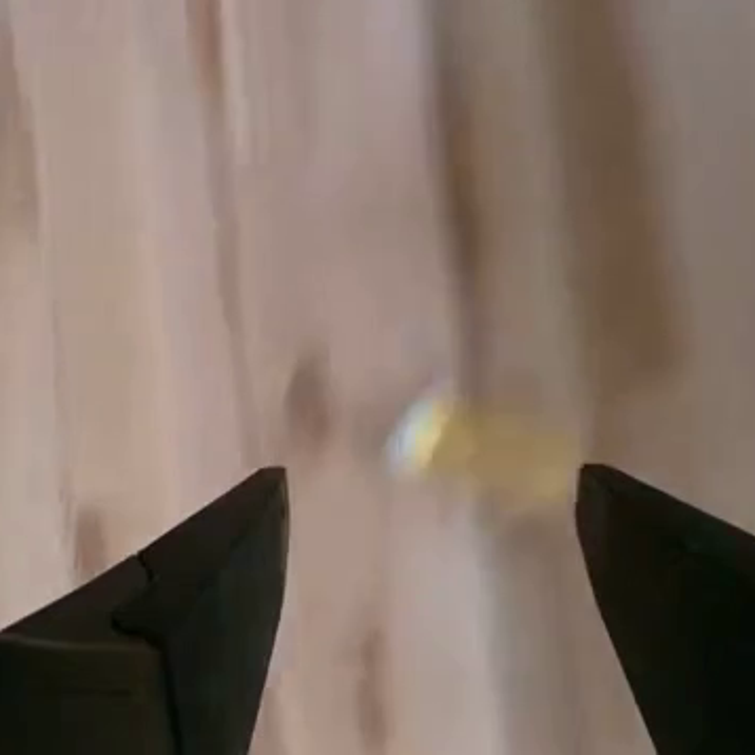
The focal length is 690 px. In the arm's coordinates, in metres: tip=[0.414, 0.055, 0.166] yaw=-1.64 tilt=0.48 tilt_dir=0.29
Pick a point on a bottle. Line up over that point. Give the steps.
Bottle: at (481, 443)
Where the gripper would land: (482, 459)
Gap right in the image: about 0.000 m
Gap up in the image: about 0.006 m
Image right, in the arm's axes = (cos(yaw), sin(yaw)) = (cos(-1.64), sin(-1.64)) = (-0.069, -0.998)
Image up, in the arm's axes = (-sin(yaw), cos(yaw)) = (0.998, -0.069)
Move = gap right * image right + gap up * image up = 0.000 * (-0.069, -0.998) + 0.006 * (0.998, -0.069) = (0.006, 0.000) m
Target = tip + move = (0.414, 0.055) + (0.006, 0.000) = (0.420, 0.055) m
Length of the move = sqrt(0.006^2 + 0.000^2) = 0.006 m
Lined up to begin with (within 0.02 m)? 0.006 < 0.02, so yes
